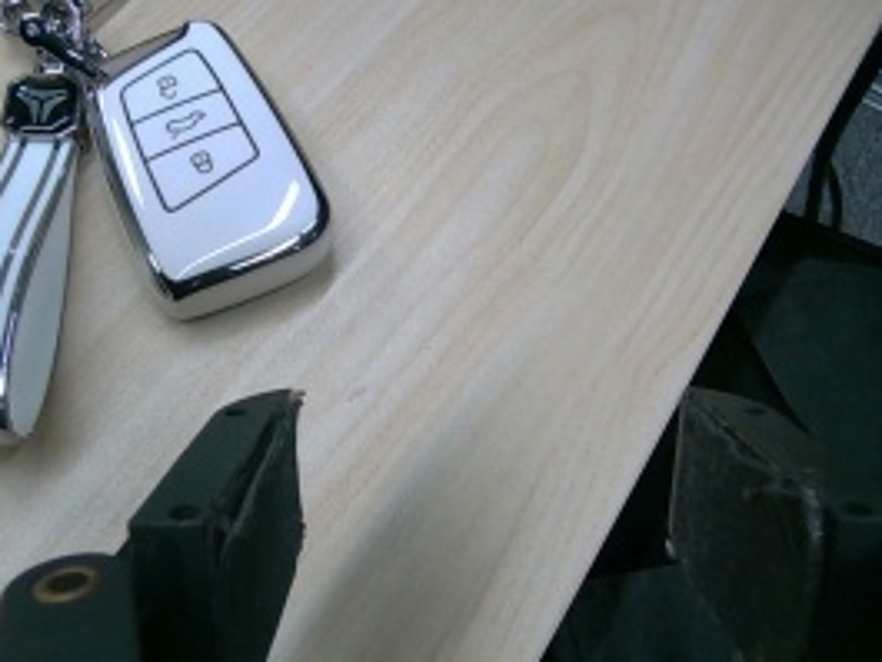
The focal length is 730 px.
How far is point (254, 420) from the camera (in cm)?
9.2
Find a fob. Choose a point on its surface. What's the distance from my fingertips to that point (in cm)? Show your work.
Where the fingertips would meet: pixel (494, 437), depth: about 11.4 cm
Fob: pixel (224, 211), depth: about 14.6 cm
Ahead = object depth - fingertip depth = 14.6 - 11.4 = 3.2 cm
Right of the fingertips: about -5.2 cm
Down from the fingertips: about -4.4 cm
Total distance = sqrt(ahead^2 + right^2 + down^2) = sqrt(3.2^2 + (-5.2)^2 + (-4.4)^2) = 7.5 cm
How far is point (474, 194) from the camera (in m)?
0.174
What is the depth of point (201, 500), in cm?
7.3
